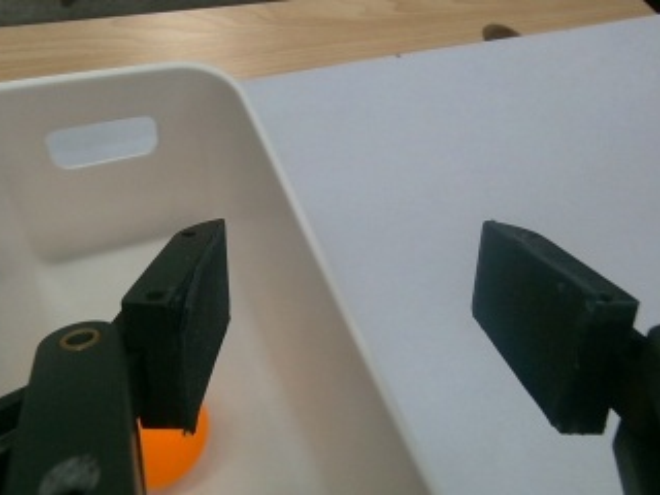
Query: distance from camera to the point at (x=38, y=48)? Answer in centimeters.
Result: Maybe 29.8cm.
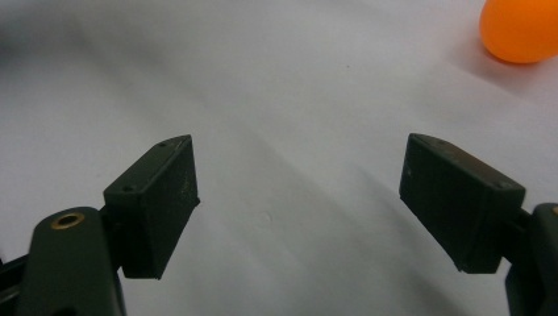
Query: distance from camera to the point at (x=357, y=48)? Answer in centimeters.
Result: Maybe 15.6cm.
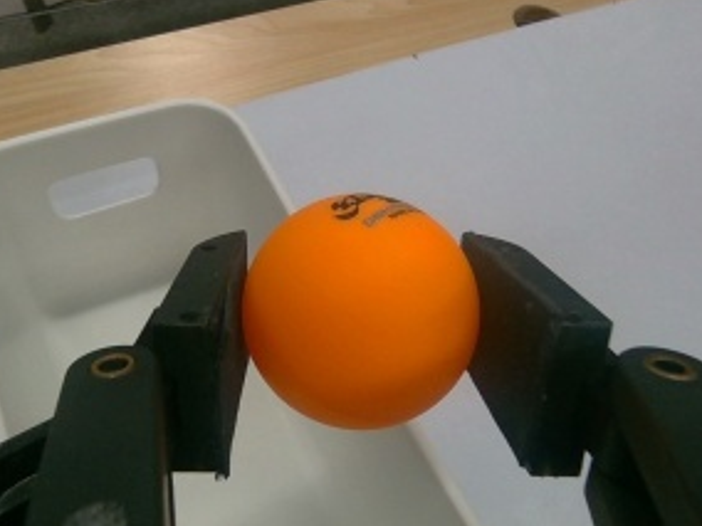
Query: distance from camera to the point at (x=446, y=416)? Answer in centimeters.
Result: Maybe 24.9cm.
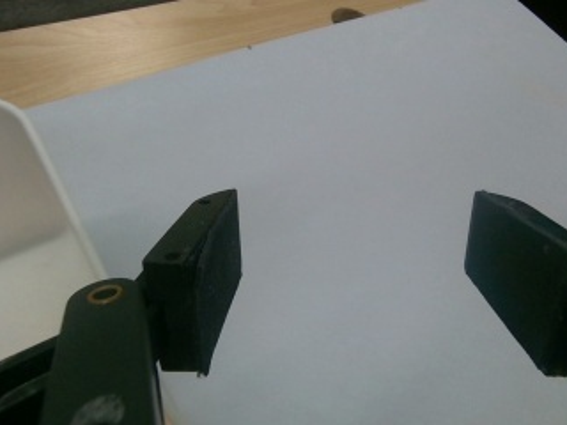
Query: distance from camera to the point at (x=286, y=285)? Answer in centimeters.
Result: Maybe 24.4cm.
